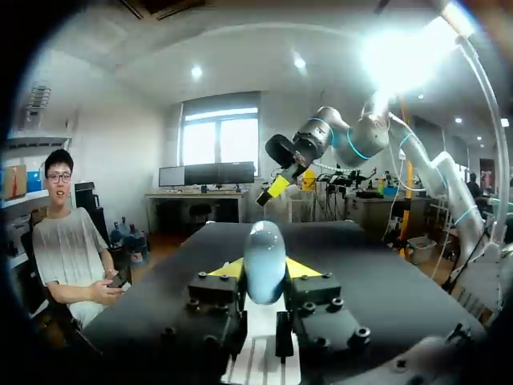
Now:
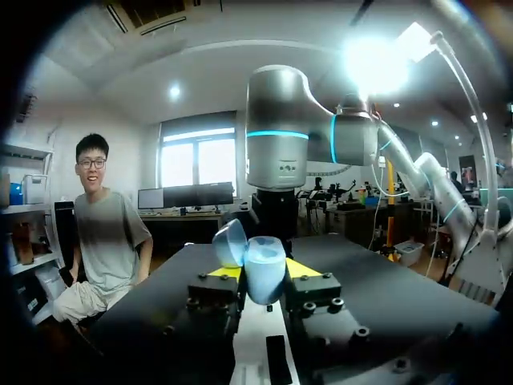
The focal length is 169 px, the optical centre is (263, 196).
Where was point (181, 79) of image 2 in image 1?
[203, 61]
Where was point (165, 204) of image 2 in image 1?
[186, 182]
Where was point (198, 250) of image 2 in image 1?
[219, 229]
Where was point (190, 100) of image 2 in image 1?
[212, 81]
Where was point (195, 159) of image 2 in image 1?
[217, 137]
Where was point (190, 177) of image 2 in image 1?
[212, 155]
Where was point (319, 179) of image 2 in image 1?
[339, 166]
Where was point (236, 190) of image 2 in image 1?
[258, 170]
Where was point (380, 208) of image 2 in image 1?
[397, 201]
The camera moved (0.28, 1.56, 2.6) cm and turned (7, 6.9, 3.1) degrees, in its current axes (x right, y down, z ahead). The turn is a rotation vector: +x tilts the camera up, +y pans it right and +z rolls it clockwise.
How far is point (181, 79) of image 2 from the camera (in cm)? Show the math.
Match in image 1: (203, 61)
Lens distortion: too large to triangulate
Depth: about 164.9 cm
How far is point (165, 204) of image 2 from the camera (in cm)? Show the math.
Match in image 1: (186, 182)
Lens distortion: too large to triangulate
Depth: about 234.1 cm
